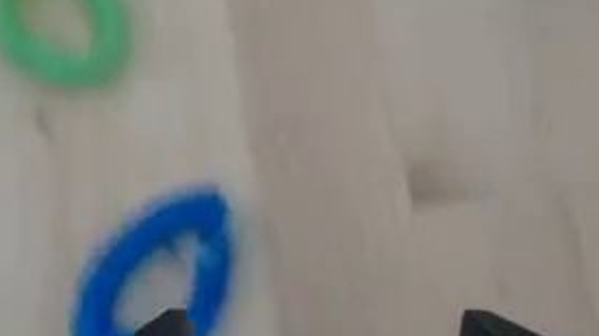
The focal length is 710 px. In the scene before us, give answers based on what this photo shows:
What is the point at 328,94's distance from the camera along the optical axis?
0.23 metres

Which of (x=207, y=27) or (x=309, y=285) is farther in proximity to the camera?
(x=207, y=27)

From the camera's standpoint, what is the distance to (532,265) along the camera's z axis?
21.1 centimetres

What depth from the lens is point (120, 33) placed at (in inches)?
9.18

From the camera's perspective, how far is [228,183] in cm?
21.9

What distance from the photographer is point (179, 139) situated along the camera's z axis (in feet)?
0.73

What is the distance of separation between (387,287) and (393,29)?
8.4cm

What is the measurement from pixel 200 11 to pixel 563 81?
4.67 inches

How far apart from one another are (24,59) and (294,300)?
118 millimetres

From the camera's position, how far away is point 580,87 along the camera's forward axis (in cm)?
22.8

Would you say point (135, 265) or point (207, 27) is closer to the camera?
point (135, 265)

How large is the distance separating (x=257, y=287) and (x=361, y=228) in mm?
36

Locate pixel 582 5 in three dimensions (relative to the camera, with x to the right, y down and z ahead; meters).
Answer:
(0.091, -0.052, 0.236)

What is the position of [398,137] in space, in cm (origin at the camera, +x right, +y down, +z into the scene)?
(3.0, -0.9, 22.3)

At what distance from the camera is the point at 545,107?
226mm

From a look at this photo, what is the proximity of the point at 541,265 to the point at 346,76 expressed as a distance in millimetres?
83

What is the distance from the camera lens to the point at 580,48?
0.761 feet

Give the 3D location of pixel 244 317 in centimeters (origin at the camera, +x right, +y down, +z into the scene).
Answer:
(-1.7, 4.5, 20.7)

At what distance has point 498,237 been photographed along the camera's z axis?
0.21 metres

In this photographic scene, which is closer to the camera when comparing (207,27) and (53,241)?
(53,241)

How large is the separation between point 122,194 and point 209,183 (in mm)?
27
